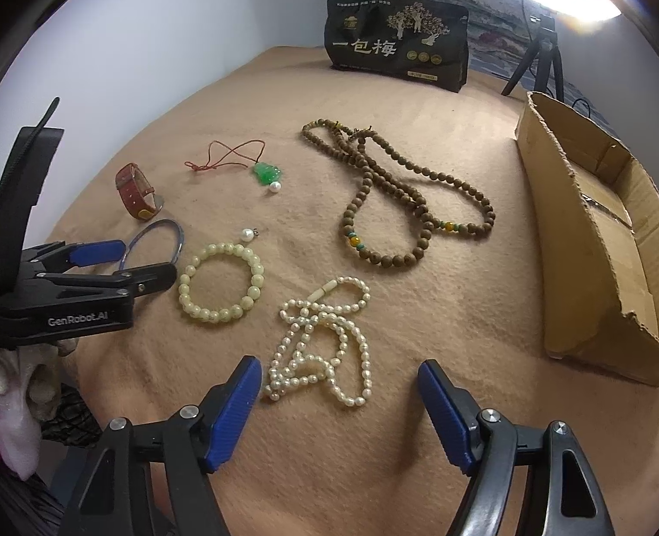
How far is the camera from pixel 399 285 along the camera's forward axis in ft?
0.46

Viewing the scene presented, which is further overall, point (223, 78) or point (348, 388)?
point (223, 78)

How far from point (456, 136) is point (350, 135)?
10.8 centimetres

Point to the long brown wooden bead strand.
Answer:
(398,196)

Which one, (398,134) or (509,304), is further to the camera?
(398,134)

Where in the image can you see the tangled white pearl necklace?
(321,343)

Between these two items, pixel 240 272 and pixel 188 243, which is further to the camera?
pixel 188 243

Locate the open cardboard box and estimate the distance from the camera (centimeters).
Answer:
[549,205], 12.7 centimeters

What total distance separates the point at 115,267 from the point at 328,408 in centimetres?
21.5

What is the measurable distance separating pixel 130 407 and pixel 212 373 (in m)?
0.07

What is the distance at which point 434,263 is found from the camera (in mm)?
145

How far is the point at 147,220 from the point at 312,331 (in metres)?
0.20

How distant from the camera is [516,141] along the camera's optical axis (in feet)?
0.72

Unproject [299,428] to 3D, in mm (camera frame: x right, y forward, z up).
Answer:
(-14, 107, -74)

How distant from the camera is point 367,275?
0.15m

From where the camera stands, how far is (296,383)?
11.8 centimetres

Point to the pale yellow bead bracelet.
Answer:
[222,283]

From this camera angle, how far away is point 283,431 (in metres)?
0.11

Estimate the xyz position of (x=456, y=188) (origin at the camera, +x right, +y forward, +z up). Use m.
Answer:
(0.094, 0.177, 0.061)

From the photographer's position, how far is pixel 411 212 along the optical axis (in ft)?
0.55

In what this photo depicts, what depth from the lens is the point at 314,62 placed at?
0.42m
